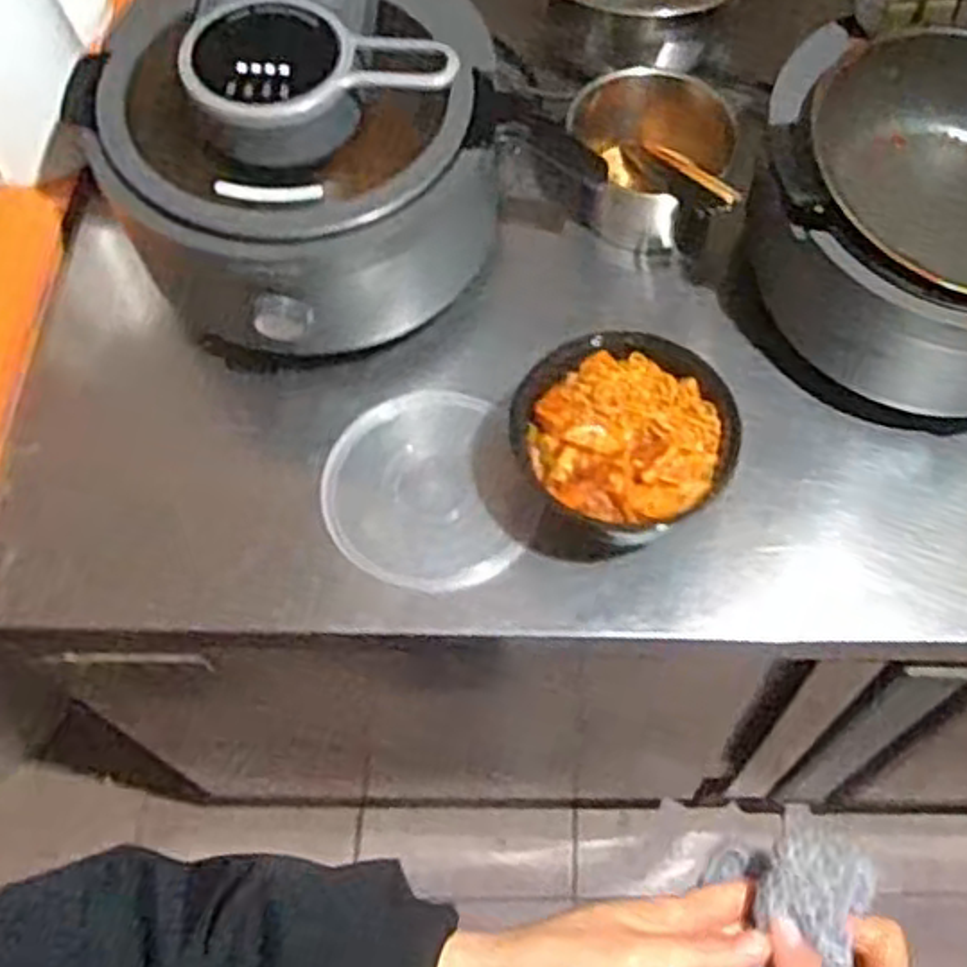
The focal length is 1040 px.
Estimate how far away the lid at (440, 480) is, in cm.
84.4
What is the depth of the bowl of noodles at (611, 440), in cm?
82.5
